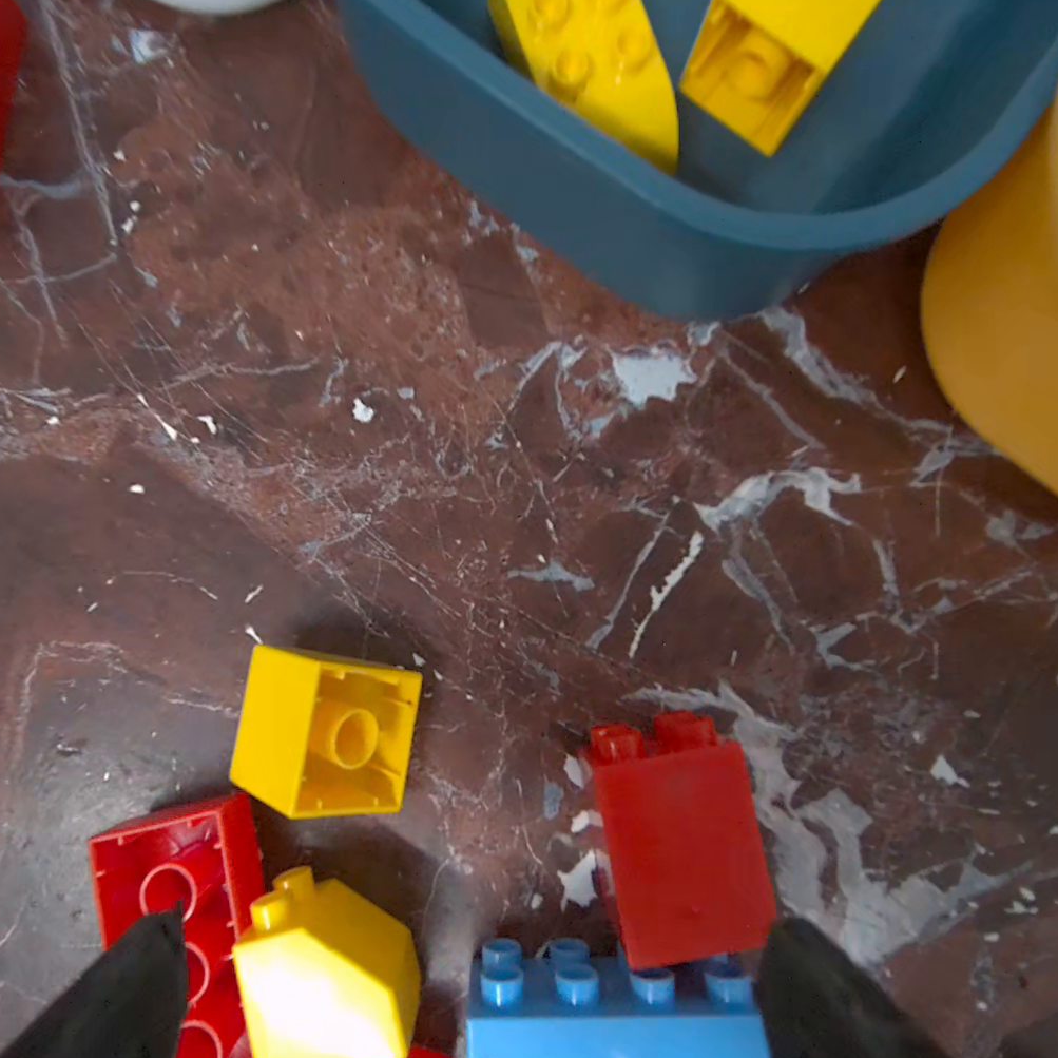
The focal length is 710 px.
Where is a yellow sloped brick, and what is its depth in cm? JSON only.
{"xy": [327, 984], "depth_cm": 15.0}
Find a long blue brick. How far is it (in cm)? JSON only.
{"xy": [617, 1045], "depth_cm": 14.6}
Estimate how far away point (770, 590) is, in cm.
18.4
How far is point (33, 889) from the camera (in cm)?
18.4
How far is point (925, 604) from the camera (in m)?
0.18
